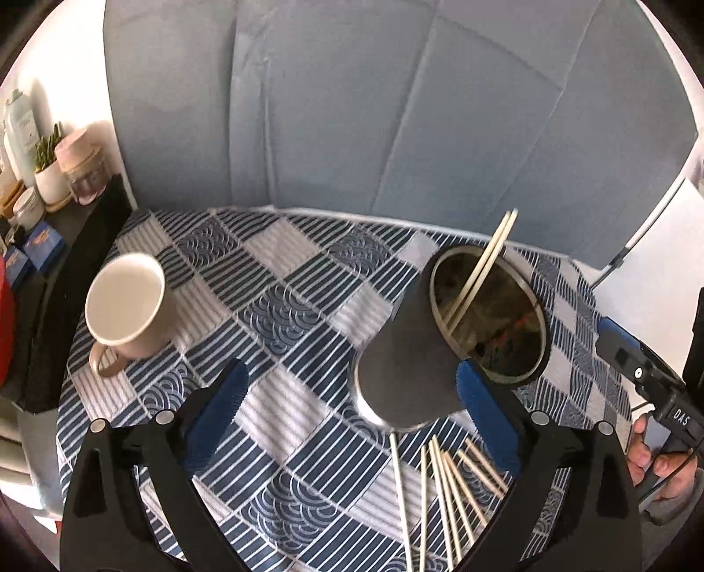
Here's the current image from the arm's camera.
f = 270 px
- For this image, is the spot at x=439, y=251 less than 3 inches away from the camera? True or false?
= False.
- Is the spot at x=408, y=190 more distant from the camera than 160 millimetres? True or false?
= True.
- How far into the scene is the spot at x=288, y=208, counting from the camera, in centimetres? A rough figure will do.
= 38
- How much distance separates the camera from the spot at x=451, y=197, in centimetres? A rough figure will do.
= 38
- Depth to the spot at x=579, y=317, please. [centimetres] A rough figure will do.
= 43
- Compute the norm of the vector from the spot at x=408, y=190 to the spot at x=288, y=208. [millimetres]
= 178
